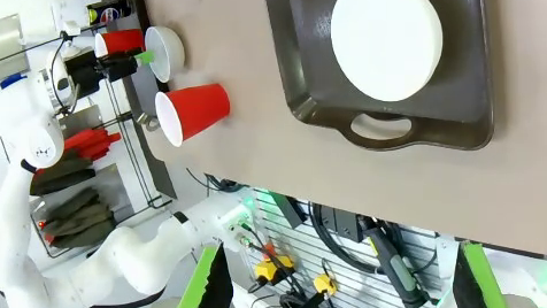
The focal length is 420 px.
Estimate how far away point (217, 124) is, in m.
0.781
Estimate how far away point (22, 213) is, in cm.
65.3
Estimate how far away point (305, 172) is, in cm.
62.5
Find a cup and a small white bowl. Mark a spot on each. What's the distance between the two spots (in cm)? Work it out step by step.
Cup: pixel (191, 109), depth: about 65.8 cm
Small white bowl: pixel (163, 43), depth: about 71.6 cm
Difference across the image: about 15.3 cm
Depth difference = 71.6 - 65.8 = 5.8 cm
Straight-line distance = sqrt(difference across the image^2 + depth difference^2) = sqrt(15.3^2 + 5.8^2) = 16.4 cm
